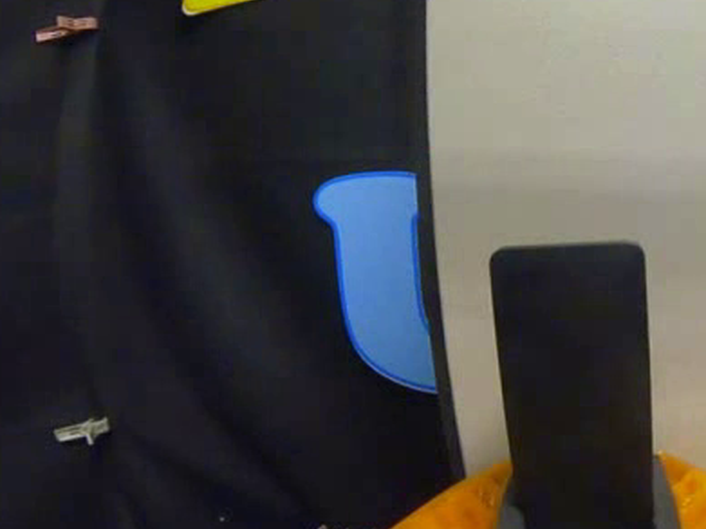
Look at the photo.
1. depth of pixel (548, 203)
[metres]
approx. 0.143 m
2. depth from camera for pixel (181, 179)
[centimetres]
approx. 79.4 cm
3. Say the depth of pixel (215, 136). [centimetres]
approx. 78.6 cm
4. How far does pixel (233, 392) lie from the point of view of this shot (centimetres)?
approx. 75.7 cm
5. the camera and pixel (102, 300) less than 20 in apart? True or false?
false
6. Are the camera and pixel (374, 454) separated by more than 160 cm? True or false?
false
